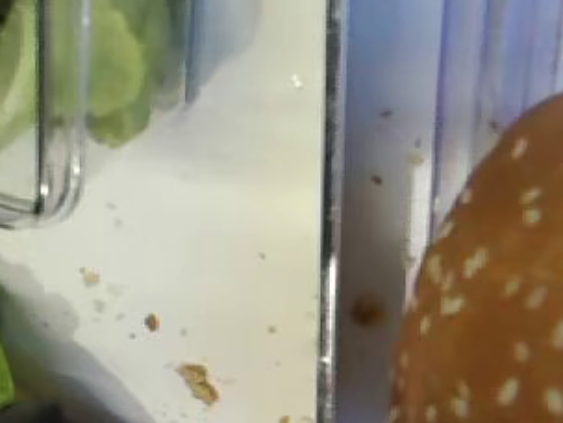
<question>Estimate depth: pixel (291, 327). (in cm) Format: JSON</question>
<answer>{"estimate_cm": 19.4}</answer>
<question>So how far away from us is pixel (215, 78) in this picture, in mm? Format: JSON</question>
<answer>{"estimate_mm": 183}</answer>
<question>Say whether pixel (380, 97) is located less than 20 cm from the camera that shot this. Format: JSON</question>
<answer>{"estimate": true}</answer>
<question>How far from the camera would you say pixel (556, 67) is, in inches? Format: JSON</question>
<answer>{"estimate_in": 6.2}</answer>
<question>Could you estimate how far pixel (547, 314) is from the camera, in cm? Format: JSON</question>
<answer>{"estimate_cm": 8.8}</answer>
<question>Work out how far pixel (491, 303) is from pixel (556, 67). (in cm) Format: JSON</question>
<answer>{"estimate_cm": 7.4}</answer>
